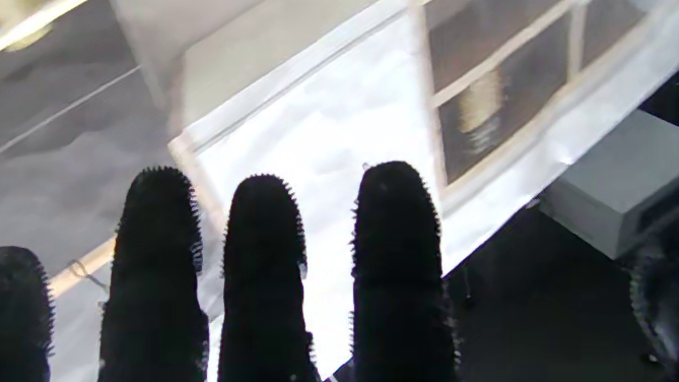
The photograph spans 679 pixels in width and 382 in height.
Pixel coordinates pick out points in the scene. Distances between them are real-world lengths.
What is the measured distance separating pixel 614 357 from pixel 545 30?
6.900ft

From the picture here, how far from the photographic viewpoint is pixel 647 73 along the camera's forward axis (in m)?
1.07

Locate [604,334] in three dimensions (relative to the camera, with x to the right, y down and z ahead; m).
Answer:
(1.144, 0.628, 2.582)

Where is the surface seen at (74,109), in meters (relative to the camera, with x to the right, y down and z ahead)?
(-0.233, -0.072, 0.462)

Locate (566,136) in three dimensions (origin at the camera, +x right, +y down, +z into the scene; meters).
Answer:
(0.381, -0.092, 0.993)

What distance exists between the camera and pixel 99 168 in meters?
0.50

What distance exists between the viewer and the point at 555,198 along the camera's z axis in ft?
7.90

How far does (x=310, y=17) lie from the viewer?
565mm

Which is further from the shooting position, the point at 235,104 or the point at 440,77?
the point at 440,77

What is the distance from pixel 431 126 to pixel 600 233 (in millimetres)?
1745

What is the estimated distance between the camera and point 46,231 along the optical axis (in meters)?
0.49

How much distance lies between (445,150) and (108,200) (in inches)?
18.45

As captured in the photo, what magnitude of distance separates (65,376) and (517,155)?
71.6cm

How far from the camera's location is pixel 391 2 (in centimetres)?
61.9

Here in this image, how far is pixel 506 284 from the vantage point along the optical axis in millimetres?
2888

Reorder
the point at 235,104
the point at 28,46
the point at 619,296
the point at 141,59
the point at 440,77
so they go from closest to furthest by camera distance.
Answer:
the point at 28,46, the point at 141,59, the point at 235,104, the point at 440,77, the point at 619,296

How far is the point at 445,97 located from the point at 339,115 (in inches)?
6.91

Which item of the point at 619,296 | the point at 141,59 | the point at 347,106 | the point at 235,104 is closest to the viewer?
the point at 141,59

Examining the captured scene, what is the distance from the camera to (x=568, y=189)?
2.31 meters

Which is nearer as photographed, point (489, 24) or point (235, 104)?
point (235, 104)

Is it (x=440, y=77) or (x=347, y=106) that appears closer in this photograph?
(x=347, y=106)

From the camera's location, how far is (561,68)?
89.1 centimetres

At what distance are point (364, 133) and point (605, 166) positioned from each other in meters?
1.88
